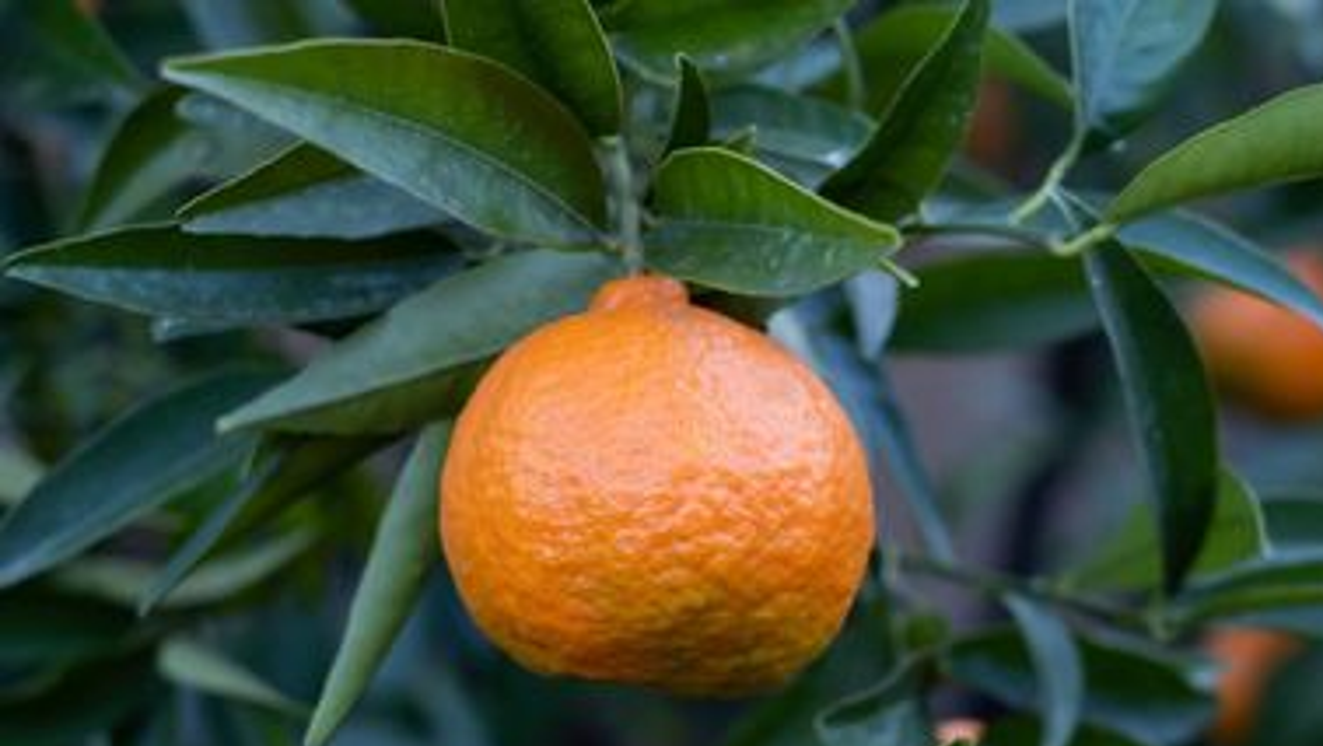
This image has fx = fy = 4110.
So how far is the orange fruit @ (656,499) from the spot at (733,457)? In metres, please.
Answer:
Roughly 0.015 metres.
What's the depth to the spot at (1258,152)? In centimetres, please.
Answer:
Roughly 70.3 centimetres.
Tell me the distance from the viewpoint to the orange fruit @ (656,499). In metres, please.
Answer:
Roughly 0.668 metres.
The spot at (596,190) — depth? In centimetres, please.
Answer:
Roughly 71.9 centimetres.
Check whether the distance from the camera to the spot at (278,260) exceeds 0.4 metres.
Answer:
Yes.
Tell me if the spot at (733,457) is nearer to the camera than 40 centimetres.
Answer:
No.
